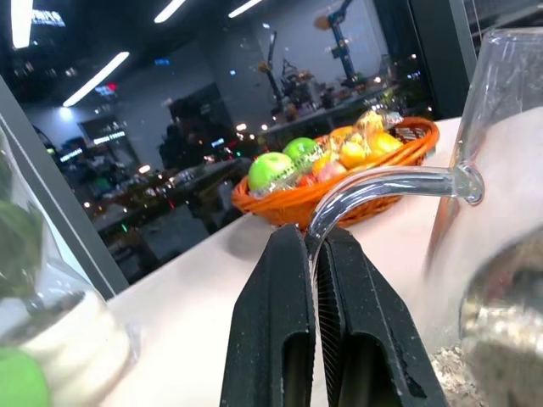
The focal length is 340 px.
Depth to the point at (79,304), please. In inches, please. 10.8 in.
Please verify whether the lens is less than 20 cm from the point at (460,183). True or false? True.
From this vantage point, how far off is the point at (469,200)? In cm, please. 9.9 cm.
